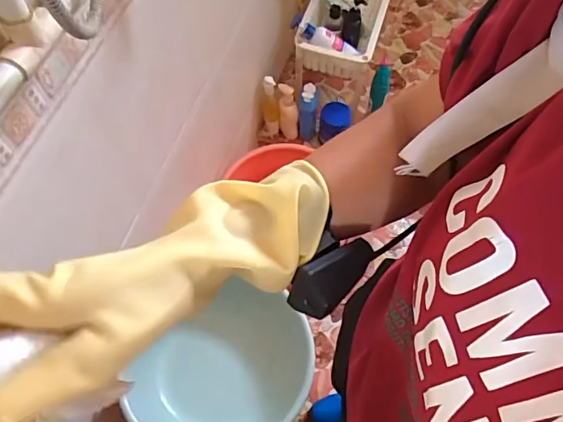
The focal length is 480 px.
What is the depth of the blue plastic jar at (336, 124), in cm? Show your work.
Edge pixels: (331, 101), (331, 139)
Physical size ≈ 11.3 cm
Apparent size = 139 - 101 = 38 px
Distance from the camera = focal length * physical size / apparent size = 480 * 11.3 / 38 = 142.7 cm
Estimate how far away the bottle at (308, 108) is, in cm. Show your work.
Edge pixels: (308, 82), (308, 142)
Physical size ≈ 17.5 cm
Apparent size = 142 - 82 = 60 px
Distance from the camera = focal length * physical size / apparent size = 480 * 17.5 / 60 = 140.0 cm
